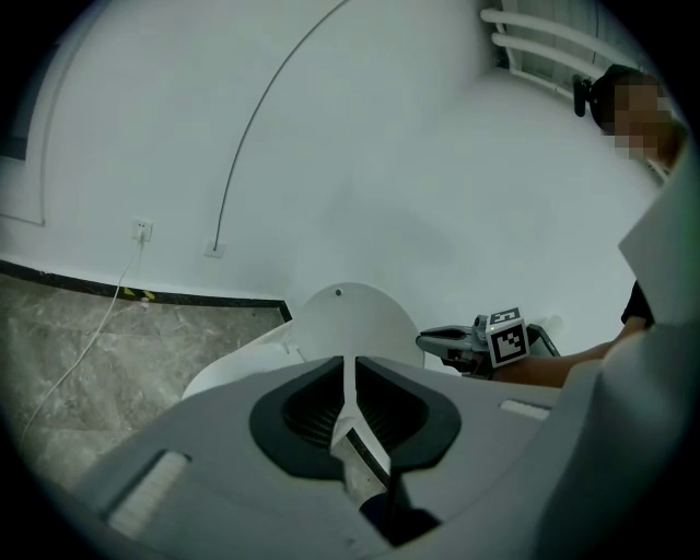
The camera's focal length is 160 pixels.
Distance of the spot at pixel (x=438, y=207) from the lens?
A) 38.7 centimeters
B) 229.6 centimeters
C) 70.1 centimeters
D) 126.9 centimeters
C)
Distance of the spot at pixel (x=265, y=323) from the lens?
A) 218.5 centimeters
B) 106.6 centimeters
B)
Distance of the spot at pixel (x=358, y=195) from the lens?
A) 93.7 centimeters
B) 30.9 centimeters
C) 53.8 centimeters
A)
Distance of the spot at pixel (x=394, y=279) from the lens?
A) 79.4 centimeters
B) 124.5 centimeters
A)
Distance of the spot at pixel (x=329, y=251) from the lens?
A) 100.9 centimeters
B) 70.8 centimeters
A)
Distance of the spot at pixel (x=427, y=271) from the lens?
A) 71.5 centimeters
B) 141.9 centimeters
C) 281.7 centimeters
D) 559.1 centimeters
A)
